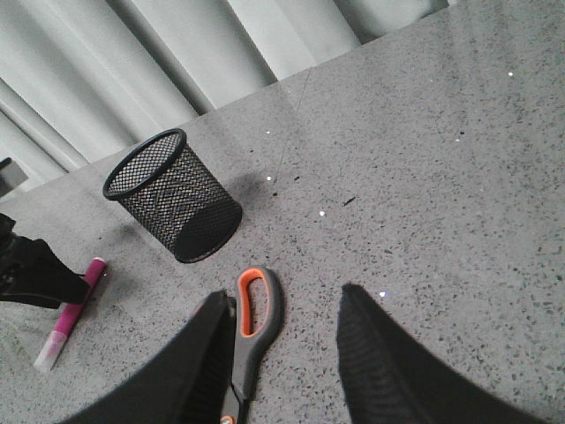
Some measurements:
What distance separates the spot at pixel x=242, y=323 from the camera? 30.9 centimetres or so.
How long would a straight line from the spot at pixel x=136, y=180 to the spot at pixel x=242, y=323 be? About 18.5 centimetres.
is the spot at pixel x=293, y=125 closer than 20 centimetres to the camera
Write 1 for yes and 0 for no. 0
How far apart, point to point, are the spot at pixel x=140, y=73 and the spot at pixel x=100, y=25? It comes to 8.3 centimetres.
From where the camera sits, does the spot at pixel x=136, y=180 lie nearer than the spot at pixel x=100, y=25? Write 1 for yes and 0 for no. 1
